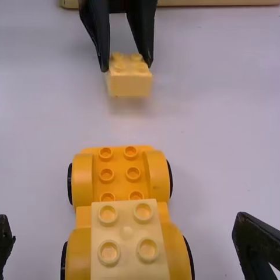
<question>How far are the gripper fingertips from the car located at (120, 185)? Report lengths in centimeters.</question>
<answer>roughly 4.3cm</answer>
